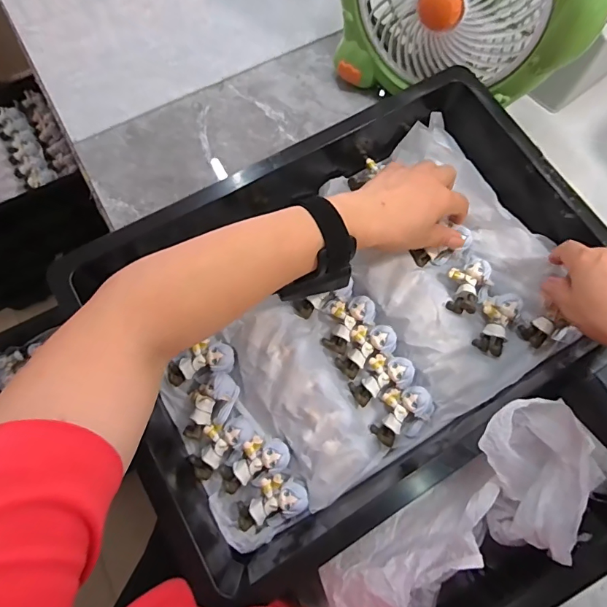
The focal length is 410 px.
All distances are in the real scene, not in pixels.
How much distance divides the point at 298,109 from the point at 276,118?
0.094ft

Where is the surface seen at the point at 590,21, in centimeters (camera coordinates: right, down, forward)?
(23.4, -23.0, 33.8)

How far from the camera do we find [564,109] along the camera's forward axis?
50.9cm

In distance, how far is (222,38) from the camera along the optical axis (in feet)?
1.669

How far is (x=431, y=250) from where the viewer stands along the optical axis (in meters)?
0.419

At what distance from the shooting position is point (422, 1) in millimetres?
369

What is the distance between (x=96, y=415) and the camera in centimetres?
23.3

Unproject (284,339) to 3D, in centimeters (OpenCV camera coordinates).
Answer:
(-1.8, 3.4, 39.3)

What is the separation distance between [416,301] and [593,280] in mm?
144

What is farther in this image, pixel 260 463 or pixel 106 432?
pixel 260 463

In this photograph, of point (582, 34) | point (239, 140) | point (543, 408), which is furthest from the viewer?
point (239, 140)

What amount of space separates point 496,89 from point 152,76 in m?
0.383

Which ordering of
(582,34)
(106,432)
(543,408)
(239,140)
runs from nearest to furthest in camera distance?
(106,432) → (543,408) → (582,34) → (239,140)

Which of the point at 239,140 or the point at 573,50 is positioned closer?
the point at 573,50

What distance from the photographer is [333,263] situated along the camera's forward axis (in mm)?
321

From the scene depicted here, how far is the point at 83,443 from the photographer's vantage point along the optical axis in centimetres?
21.8

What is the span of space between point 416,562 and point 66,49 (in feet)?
2.016

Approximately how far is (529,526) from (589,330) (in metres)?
0.150

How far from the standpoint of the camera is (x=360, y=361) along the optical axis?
0.393 metres

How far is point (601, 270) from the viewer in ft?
1.013

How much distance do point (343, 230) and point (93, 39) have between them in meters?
0.410

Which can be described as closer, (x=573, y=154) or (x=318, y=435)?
(x=318, y=435)

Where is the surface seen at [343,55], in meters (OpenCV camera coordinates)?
(0.045, -0.280, 0.467)
